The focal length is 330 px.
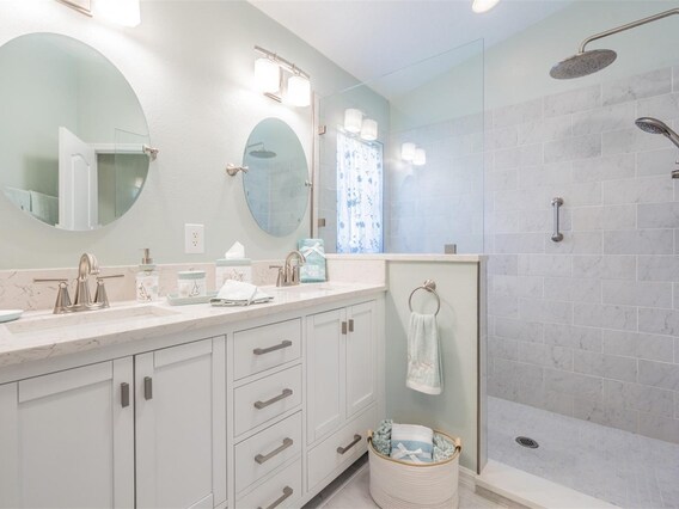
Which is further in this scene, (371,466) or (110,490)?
(371,466)

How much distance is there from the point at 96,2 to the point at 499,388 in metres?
3.23

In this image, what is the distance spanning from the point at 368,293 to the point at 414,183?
76 cm

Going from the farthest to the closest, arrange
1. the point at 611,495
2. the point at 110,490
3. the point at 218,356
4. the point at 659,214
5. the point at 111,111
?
the point at 659,214
the point at 611,495
the point at 111,111
the point at 218,356
the point at 110,490

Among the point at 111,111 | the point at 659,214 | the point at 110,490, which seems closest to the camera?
the point at 110,490

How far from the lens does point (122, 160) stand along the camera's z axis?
1.30 metres

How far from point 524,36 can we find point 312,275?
245 cm

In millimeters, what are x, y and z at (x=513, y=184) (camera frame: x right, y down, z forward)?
(1328, -535, 2535)

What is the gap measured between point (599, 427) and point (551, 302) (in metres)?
0.82

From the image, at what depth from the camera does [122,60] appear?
4.25 feet

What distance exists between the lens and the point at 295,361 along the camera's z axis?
129cm

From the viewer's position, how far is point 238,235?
177 centimetres

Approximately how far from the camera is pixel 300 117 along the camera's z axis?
2170 millimetres

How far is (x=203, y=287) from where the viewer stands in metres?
1.29

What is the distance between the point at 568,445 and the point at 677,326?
0.94 m

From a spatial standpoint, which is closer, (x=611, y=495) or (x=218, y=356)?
(x=218, y=356)

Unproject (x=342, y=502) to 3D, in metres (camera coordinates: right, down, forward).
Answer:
(0.01, 1.10, 1.45)

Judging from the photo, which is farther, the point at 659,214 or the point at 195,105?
the point at 659,214

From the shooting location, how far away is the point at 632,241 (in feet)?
6.85

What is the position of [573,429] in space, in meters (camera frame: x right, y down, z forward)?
(1.49, 1.12, 2.13)

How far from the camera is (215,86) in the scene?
164 centimetres

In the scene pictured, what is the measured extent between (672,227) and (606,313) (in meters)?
0.62

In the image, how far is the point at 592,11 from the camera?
2.28 m
